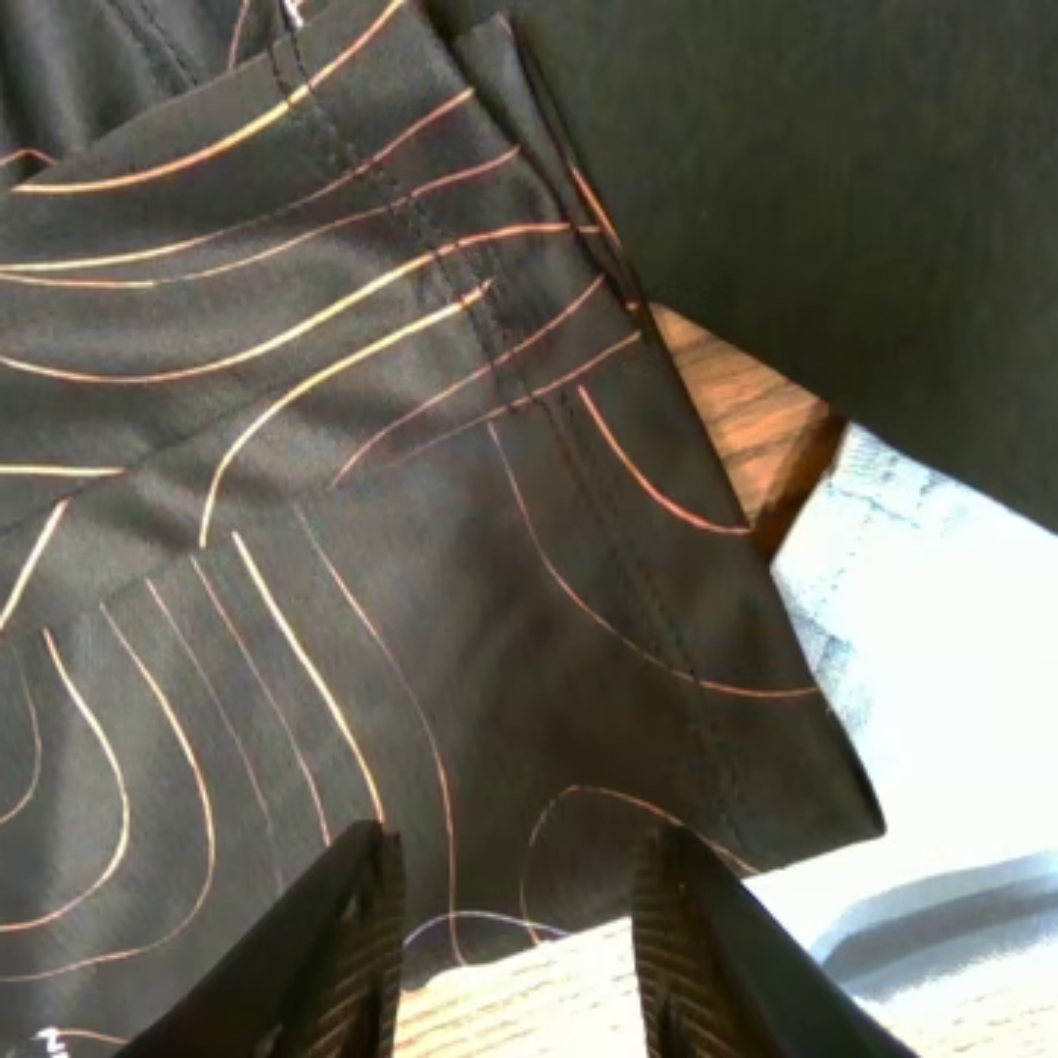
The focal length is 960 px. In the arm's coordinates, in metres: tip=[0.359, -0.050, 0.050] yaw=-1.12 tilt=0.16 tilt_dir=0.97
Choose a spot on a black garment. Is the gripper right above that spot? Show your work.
Black garment: at (192, 545)
Going straight down, the gripper lands at: (545, 642)
Error right in the image ≈ -0.057 m
Error up in the image ≈ 0.014 m
Image right, in the arm's axes = (cos(yaw), sin(yaw)) = (cos(-1.12), sin(-1.12)) = (0.436, -0.900)
Image up, in the arm's axes = (-sin(yaw), cos(yaw)) = (0.900, 0.436)
Move = error right * image right + error up * image up = -0.057 * (0.436, -0.900) + 0.014 * (0.900, 0.436) = (-0.012, 0.057) m
New position = tip + move = (0.359, -0.050) + (-0.012, 0.057) = (0.347, 0.007) m
Length of the move = sqrt((-0.012)^2 + 0.057^2) = 0.058 m
Lined up (within 0.02 m)? 0.058 >= 0.02, so no
